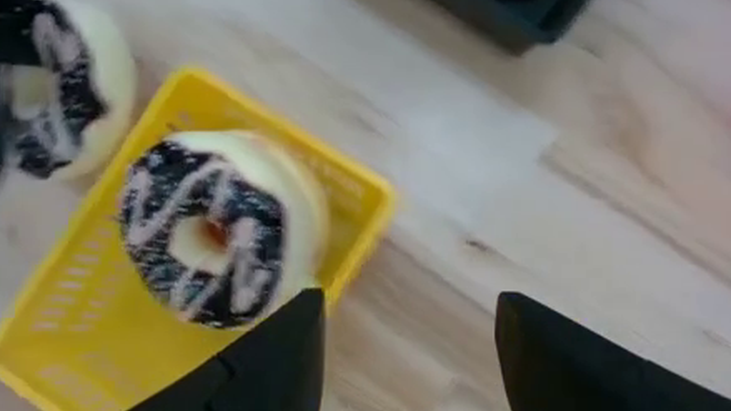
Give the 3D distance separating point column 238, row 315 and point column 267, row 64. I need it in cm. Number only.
14.8
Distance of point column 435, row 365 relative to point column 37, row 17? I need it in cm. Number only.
23.5
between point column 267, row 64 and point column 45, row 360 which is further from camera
point column 267, row 64
